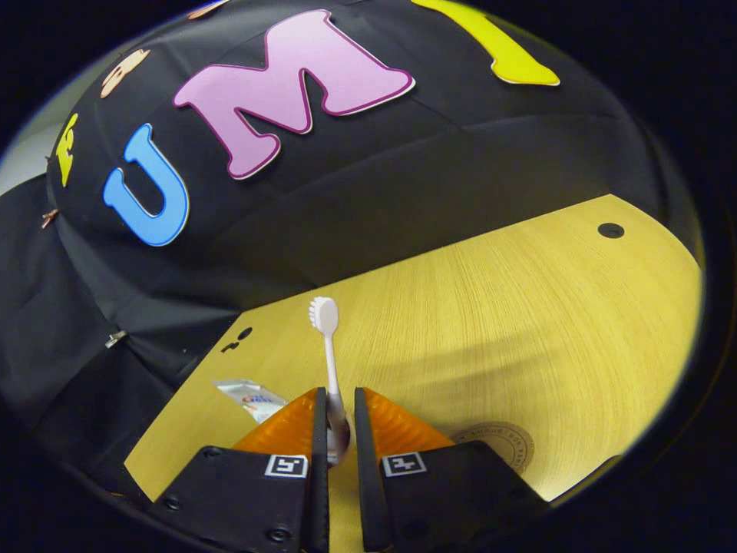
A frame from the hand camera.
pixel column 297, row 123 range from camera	31.8 centimeters
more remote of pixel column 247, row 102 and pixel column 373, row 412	Pixel column 247, row 102
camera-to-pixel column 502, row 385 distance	18.5 centimeters
